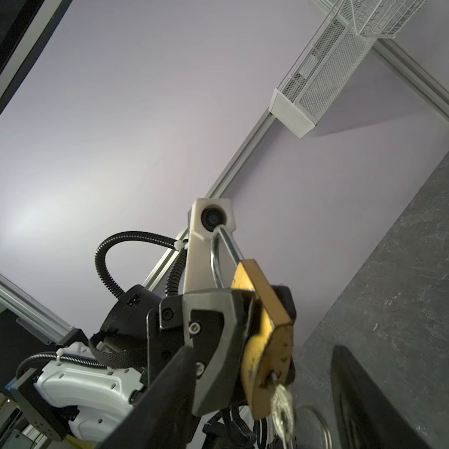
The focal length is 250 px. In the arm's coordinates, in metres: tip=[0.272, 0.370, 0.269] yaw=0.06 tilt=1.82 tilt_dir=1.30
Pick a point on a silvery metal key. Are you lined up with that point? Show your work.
Silvery metal key: pixel (282, 412)
Spot straight below the gripper: below the picture
Error right in the picture ≈ -0.015 m
Error up in the picture ≈ 0.007 m
Picture right, in the arm's axes = (cos(yaw), sin(yaw)) = (cos(0.06), sin(0.06)) = (0.998, 0.060)
Picture up, in the arm's axes = (-sin(yaw), cos(yaw)) = (-0.060, 0.998)
Move = error right * picture right + error up * picture up = -0.015 * (0.998, 0.060) + 0.007 * (-0.060, 0.998) = (-0.015, 0.006) m
Goal = tip + move = (0.272, 0.370) + (-0.015, 0.006) = (0.257, 0.376) m
Distance to move = sqrt((-0.015)^2 + 0.006^2) = 0.016 m
Lined up (within 0.02 m)? 0.016 < 0.02, so yes
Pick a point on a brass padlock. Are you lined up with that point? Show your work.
Brass padlock: pixel (265, 338)
Spot straight below the gripper: below the picture
Error right in the picture ≈ 0.003 m
Error up in the picture ≈ 0.012 m
Picture right, in the arm's axes = (cos(yaw), sin(yaw)) = (cos(0.06), sin(0.06)) = (0.998, 0.060)
Picture up, in the arm's axes = (-sin(yaw), cos(yaw)) = (-0.060, 0.998)
Move = error right * picture right + error up * picture up = 0.003 * (0.998, 0.060) + 0.012 * (-0.060, 0.998) = (0.002, 0.012) m
Goal = tip + move = (0.272, 0.370) + (0.002, 0.012) = (0.274, 0.382) m
Distance to move = sqrt(0.002^2 + 0.012^2) = 0.012 m
Lined up (within 0.02 m)? 0.012 < 0.02, so yes
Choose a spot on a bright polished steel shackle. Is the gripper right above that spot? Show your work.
Bright polished steel shackle: pixel (214, 260)
Spot straight below the gripper: below the picture
Error right in the picture ≈ -0.014 m
Error up in the picture ≈ 0.113 m
Picture right, in the arm's axes = (cos(yaw), sin(yaw)) = (cos(0.06), sin(0.06)) = (0.998, 0.060)
Picture up, in the arm's axes = (-sin(yaw), cos(yaw)) = (-0.060, 0.998)
Move = error right * picture right + error up * picture up = -0.014 * (0.998, 0.060) + 0.113 * (-0.060, 0.998) = (-0.021, 0.112) m
Goal = tip + move = (0.272, 0.370) + (-0.021, 0.112) = (0.251, 0.482) m
Distance to move = sqrt((-0.021)^2 + 0.112^2) = 0.114 m
Lined up (within 0.02 m)? 0.114 >= 0.02, so no
